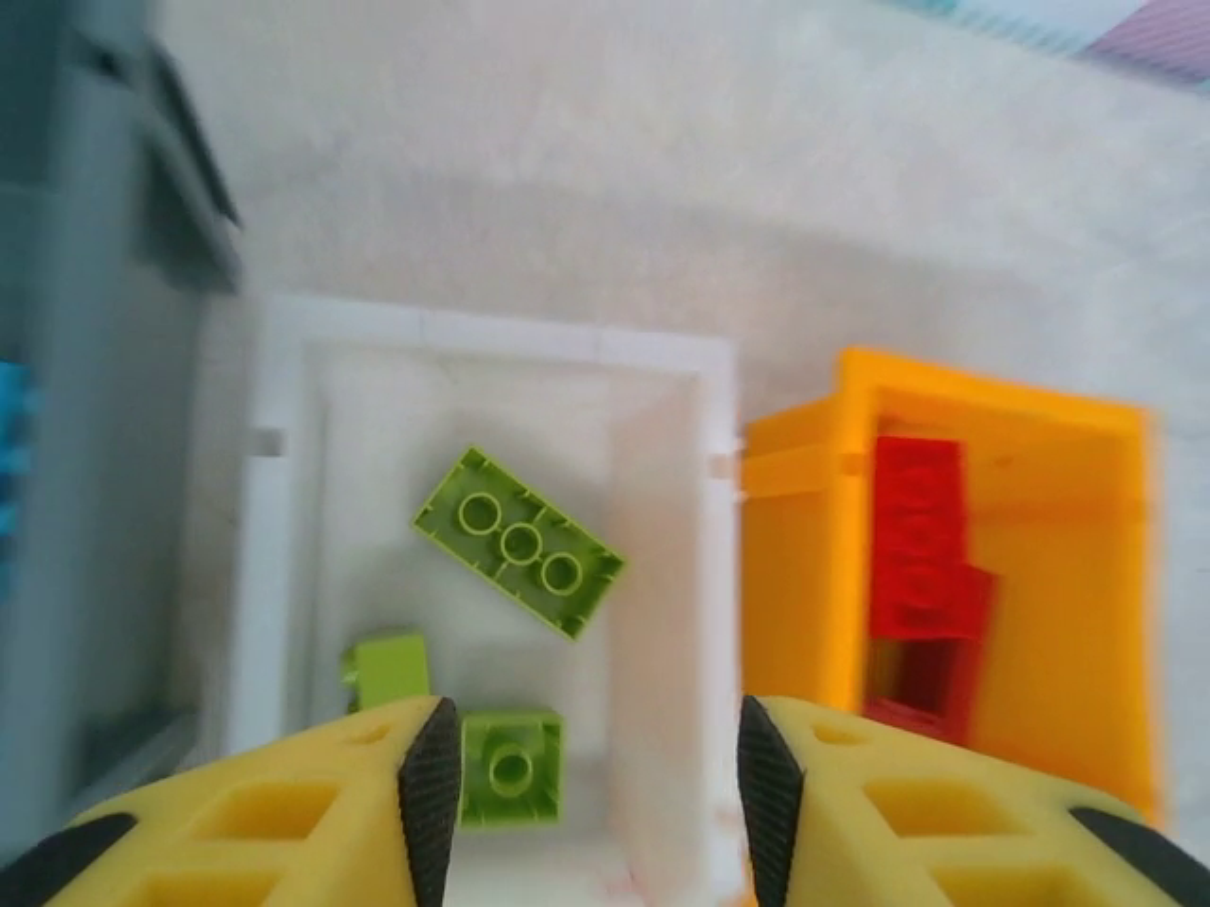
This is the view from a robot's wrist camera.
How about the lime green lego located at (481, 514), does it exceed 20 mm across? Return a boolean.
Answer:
true
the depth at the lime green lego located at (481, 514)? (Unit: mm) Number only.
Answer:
237
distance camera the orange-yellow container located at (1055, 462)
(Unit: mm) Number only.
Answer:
257
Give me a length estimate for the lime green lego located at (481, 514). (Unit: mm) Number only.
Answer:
63
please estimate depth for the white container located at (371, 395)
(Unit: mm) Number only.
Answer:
246
